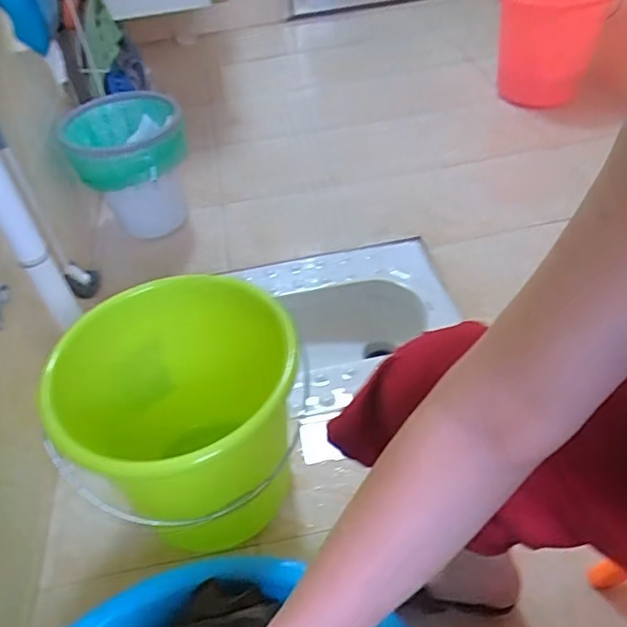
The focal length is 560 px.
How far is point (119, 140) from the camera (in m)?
1.125
